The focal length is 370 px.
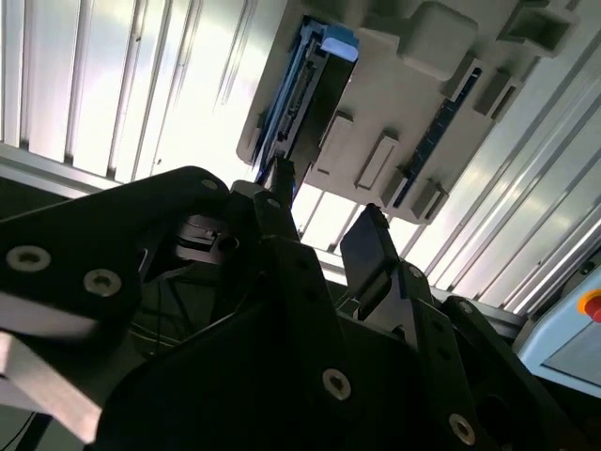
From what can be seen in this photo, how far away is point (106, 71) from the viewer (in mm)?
315

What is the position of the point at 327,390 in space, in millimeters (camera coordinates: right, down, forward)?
(5, 29, 64)

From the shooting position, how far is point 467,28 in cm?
17.4

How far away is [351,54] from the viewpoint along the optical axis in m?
0.161

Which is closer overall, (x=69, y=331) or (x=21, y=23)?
(x=69, y=331)

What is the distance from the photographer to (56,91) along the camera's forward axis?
322 mm

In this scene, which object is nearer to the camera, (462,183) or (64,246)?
(64,246)

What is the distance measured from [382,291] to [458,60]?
0.419 feet

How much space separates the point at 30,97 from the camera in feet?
1.063

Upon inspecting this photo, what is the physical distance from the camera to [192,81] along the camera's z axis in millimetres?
321

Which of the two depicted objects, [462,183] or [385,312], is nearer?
[385,312]

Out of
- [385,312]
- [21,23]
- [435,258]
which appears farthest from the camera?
[435,258]

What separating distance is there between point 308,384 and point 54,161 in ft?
1.259

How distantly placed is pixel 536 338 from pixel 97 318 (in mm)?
507

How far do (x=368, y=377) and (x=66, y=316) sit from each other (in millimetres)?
59

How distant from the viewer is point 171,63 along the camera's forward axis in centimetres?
31.3

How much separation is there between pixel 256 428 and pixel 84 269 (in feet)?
0.137

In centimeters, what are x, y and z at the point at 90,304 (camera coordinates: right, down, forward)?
(-3.5, 1.4, 6.3)

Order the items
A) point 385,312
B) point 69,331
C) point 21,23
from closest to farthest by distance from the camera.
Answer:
point 69,331 → point 385,312 → point 21,23

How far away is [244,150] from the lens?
347 mm

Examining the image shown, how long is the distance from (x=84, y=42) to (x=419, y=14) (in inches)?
10.68

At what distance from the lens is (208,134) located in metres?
0.346

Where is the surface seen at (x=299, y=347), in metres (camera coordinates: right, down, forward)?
(0.000, 0.023, 0.069)
